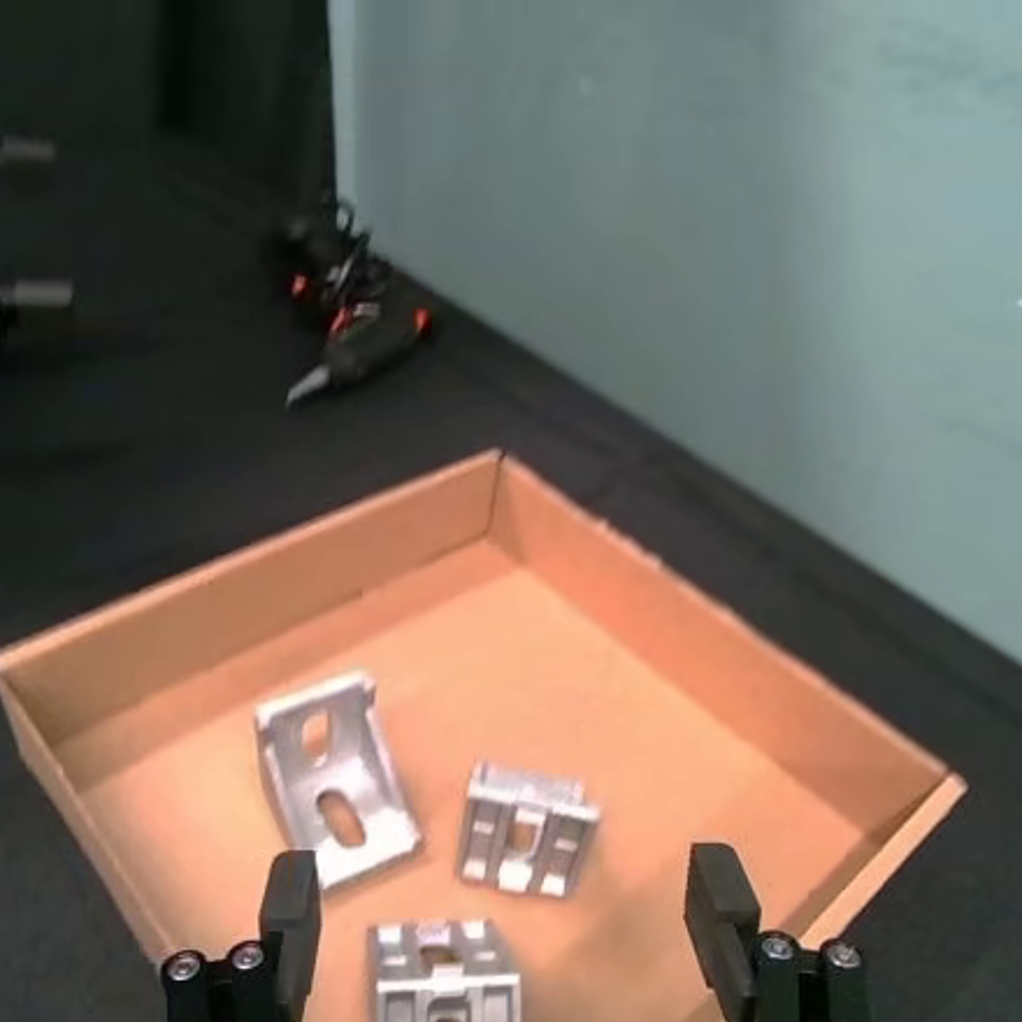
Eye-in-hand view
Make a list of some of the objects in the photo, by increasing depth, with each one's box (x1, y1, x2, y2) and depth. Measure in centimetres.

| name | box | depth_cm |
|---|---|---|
| silver metal bracket | [458, 762, 602, 897] | 26.4 |
| silver metal bracket | [256, 671, 420, 890] | 27.7 |

